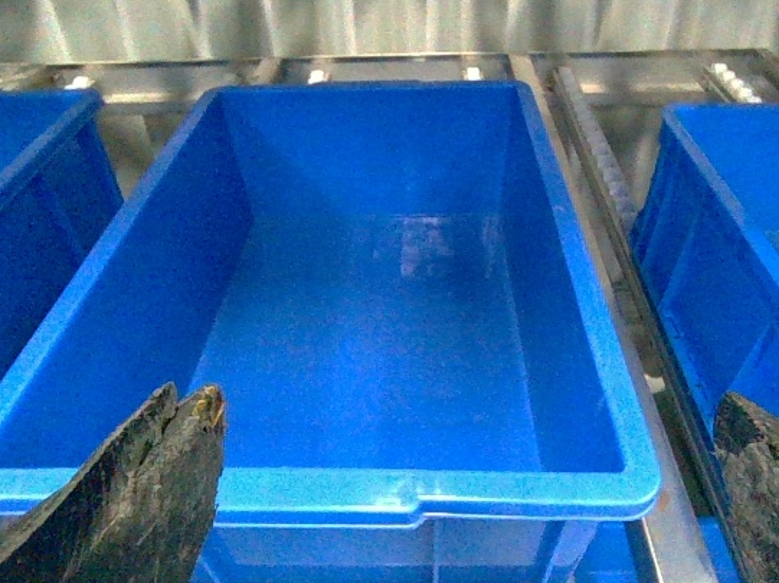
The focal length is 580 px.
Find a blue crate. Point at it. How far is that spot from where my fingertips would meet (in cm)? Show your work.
Where the fingertips would meet: at (465, 406), depth ≈ 10.0 cm
Blue crate: at (357, 256), depth ≈ 68.8 cm
Ahead = object depth - fingertip depth = 68.8 - 10.0 = 58.8 cm
Right of the fingertips ≈ -8.3 cm
Down from the fingertips ≈ -4.7 cm
Distance = √(ahead² + right² + down²) = √(58.8² + (-8.3)² + (-4.7)²) = 59.6 cm
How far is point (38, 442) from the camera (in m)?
0.326
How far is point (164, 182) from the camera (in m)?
0.513
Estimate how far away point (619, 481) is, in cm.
27.2
